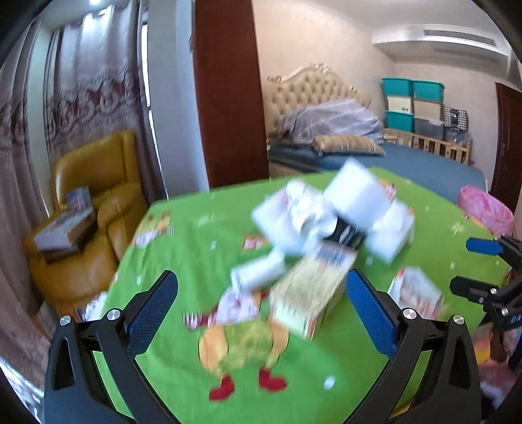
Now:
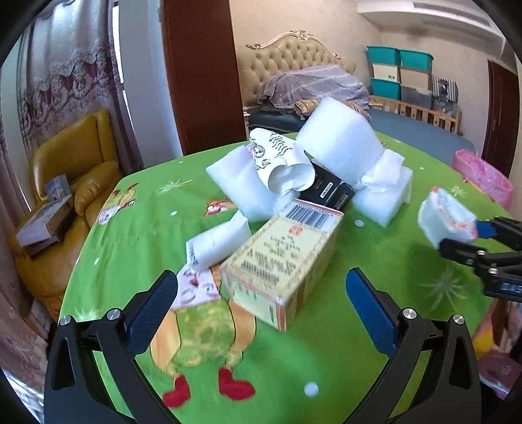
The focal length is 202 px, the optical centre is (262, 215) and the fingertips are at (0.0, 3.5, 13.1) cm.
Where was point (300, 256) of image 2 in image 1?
[325, 286]
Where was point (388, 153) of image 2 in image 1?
[394, 207]
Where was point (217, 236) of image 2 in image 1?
[259, 269]
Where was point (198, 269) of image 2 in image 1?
[242, 294]
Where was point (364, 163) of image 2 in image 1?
[375, 215]
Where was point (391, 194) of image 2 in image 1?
[396, 238]
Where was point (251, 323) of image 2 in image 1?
[285, 335]
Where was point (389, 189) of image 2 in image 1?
[394, 234]
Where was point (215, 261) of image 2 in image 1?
[257, 289]
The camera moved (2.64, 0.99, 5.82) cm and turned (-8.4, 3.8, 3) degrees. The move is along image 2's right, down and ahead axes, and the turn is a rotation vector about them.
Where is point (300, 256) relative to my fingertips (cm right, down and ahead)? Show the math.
Same point in image 1: (325, 286)
Lens distortion: too large to triangulate
Estimated depth ≈ 13.2 cm
Right of the camera = (x - centre x) · depth / focal length = (300 - 262) · 13.2 / 202 = 2.5 cm
Down from the camera = (y - centre y) · depth / focal length = (256 - 215) · 13.2 / 202 = 2.7 cm
Offset = (right, down, depth) - fingertips = (2.5, 2.7, 13.2) - (0.0, 3.5, 13.1) = (2.5, -0.8, 0.1) cm
Is that point where the fingertips would close? maybe
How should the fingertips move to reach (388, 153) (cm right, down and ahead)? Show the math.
Same point in image 1: (394, 207)
Lens distortion: too large to triangulate
Estimated depth ≈ 18.6 cm
Right of the camera ≈ 14.1 cm
Down from the camera ≈ -6.9 cm
Offset = (right, down, depth) - fingertips = (14.1, -6.9, 18.6) - (0.0, 3.5, 13.1) = (14.1, -10.4, 5.5) cm
Is that point where the fingertips would close? no
